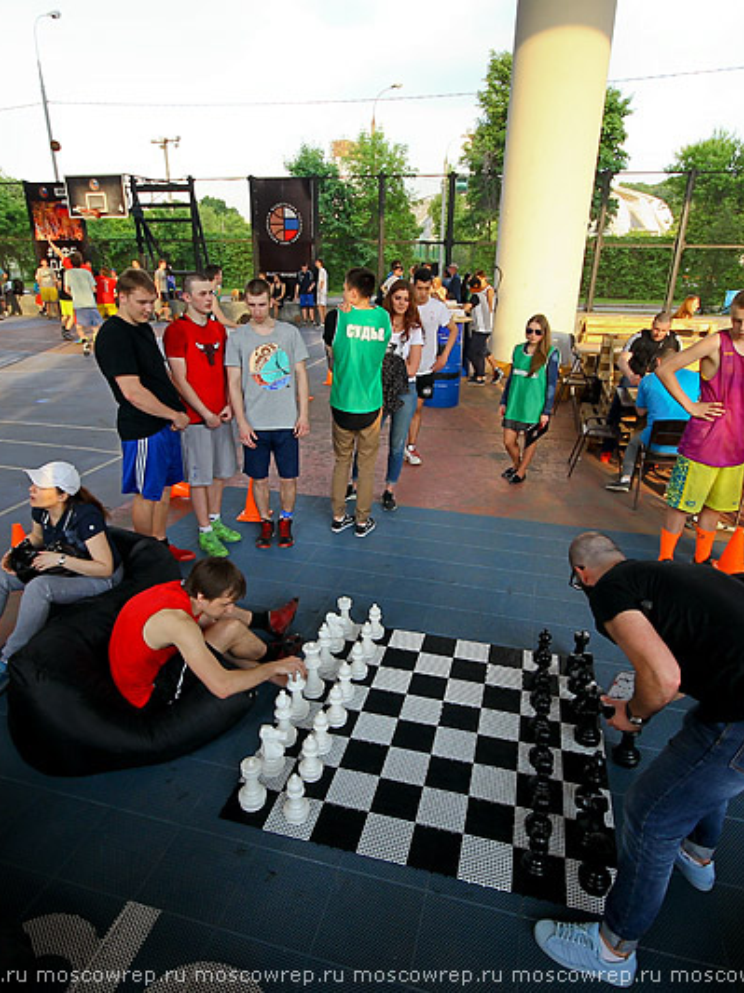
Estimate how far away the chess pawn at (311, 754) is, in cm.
287.5
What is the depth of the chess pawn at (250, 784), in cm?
275.2
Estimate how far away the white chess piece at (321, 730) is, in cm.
299.1
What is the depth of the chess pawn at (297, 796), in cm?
266.4
